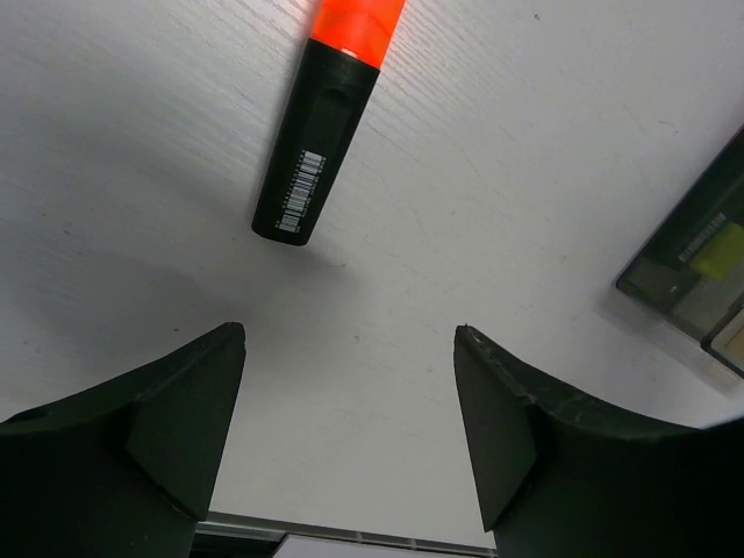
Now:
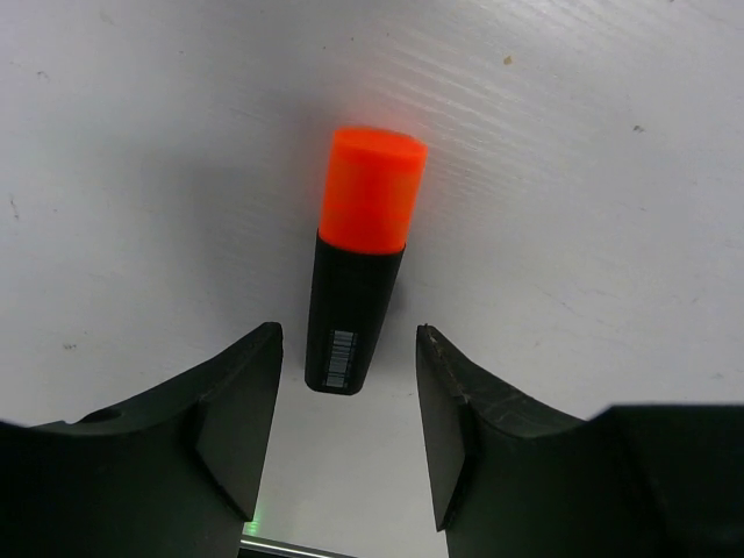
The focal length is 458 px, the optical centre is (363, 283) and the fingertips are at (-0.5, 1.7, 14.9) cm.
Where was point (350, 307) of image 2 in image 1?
[326, 123]
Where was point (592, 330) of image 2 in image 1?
[492, 201]
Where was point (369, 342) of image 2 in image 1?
[331, 174]
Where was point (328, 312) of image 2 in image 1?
[303, 126]
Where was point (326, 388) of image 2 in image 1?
[276, 233]
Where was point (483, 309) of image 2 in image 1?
[415, 167]
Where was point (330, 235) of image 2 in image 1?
[324, 34]
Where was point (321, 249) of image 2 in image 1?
[310, 51]
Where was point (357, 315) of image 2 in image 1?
[330, 135]
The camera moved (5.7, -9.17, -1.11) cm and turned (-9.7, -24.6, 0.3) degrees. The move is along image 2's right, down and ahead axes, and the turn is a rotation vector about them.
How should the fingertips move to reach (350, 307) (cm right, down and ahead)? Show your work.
In image 1: (326, 123)
Lens distortion: small
With the camera's turn undone = (326, 123) rotated by (9.7, 24.6, -0.3) degrees = (534, 14)
Disparity in y = 14 - 307 = -293 px
Pixels from centre = 14 - 283 = -269 px
Depth = (focal length × move down - pixels from centre × move ahead) / disparity = (458 × (-9.17) - (-269) × (-1.11)) / (-293) = (-4199.86 - 298.59) / (-293) = -4498.45 / (-293) = 15.4 cm
Right of the camera = (x - centre x) × depth / focal length = (350 - 363) × 15.4 / 458 = -0.4 cm
Down from the camera = (y - centre y) × depth / focal length = (307 - 283) × 15.4 / 458 = 0.8 cm
Offset = (right, down, depth) - fingertips = (-0.4, 0.8, 15.4) - (-0.5, 1.7, 14.9) = (0.1, -0.9, 0.5) cm
Would closing now pinch that exact spot? maybe
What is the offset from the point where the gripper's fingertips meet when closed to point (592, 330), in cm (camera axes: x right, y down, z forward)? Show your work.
In image 1: (492, 201)
Lens distortion: small
With the camera's turn undone = (492, 201) rotated by (9.7, 24.6, -0.3) degrees = (768, 80)
Disparity in y = 80 - 330 = -250 px
Pixels from centre = 80 - 283 = -203 px
Depth = (focal length × move down - pixels from centre × move ahead) / disparity = (458 × (-9.17) - (-203) × (-1.11)) / (-250) = (-4199.86 - 225.33) / (-250) = -4425.19 / (-250) = 17.7 cm
Right of the camera = (x - centre x) × depth / focal length = (592 - 363) × 17.7 / 458 = 8.8 cm
Down from the camera = (y - centre y) × depth / focal length = (330 - 283) × 17.7 / 458 = 1.8 cm
Offset = (right, down, depth) - fingertips = (8.8, 1.8, 17.7) - (-0.5, 1.7, 14.9) = (9.3, 0.1, 2.8) cm
Would closing now pinch that exact spot? no
